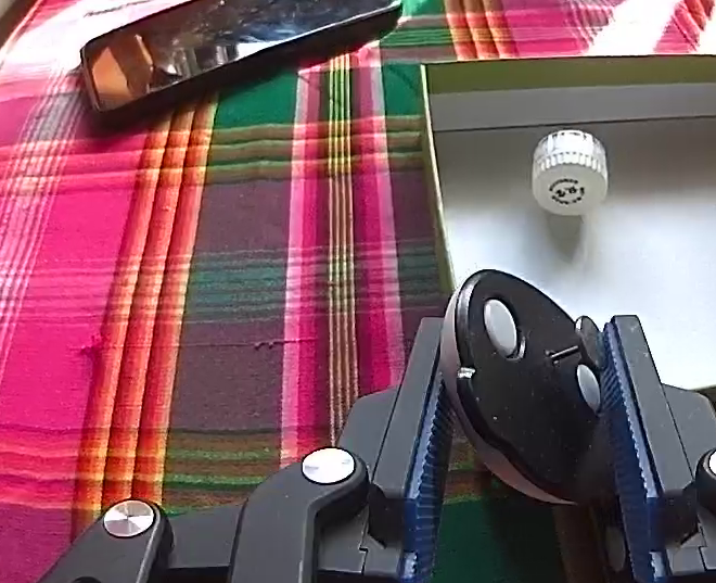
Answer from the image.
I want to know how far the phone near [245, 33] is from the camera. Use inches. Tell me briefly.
About 11.9 inches.

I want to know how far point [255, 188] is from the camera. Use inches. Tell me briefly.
About 10.2 inches.

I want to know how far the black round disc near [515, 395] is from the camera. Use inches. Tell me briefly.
About 4.0 inches.

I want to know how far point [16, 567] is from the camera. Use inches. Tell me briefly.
About 7.0 inches.

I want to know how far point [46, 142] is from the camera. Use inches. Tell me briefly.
About 11.2 inches.

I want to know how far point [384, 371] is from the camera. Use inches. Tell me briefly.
About 8.2 inches.

